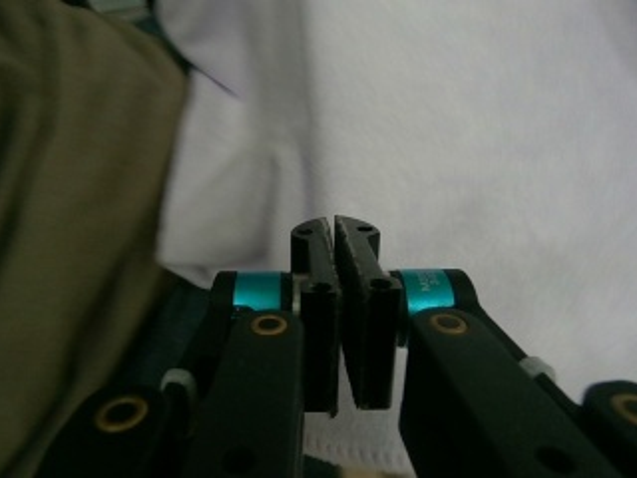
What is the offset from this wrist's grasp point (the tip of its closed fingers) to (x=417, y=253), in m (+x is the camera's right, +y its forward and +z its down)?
(0.044, 0.086, 0.000)

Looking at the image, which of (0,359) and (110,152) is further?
(110,152)

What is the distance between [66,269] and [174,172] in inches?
3.19

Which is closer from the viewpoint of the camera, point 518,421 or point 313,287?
point 518,421

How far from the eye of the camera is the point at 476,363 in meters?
0.063

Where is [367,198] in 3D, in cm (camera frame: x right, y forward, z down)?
(2.2, 20.2, -1.9)

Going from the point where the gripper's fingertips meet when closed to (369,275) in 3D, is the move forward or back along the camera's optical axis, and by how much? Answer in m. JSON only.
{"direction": "back", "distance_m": 0.027}

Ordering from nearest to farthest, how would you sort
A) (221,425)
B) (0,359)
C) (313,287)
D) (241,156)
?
1. (221,425)
2. (313,287)
3. (0,359)
4. (241,156)

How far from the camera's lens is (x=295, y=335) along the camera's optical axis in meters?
0.068

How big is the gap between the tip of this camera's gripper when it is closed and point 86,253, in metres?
0.147

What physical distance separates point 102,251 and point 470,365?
0.198 m

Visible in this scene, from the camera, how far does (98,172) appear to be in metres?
0.214

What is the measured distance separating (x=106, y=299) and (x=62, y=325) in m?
0.024

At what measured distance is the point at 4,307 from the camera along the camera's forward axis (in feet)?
0.606

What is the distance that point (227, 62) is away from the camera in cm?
27.6

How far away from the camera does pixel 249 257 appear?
0.228 metres

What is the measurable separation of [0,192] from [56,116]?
46 mm

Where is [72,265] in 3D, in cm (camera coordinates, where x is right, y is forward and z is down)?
(-11.9, 20.0, 1.3)

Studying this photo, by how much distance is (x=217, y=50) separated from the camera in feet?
0.923

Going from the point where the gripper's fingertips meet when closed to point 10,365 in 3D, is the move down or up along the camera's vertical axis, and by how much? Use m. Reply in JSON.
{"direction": "down", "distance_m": 0.051}

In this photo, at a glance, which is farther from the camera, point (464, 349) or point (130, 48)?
point (130, 48)

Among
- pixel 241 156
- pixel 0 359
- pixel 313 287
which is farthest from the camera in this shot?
pixel 241 156

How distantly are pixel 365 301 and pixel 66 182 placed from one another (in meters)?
0.183

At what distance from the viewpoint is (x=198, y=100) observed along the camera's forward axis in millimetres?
276

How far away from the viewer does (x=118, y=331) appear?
218 mm

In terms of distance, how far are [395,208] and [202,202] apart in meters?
0.107

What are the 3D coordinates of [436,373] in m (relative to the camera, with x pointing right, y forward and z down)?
(0.017, 0.064, 0.019)
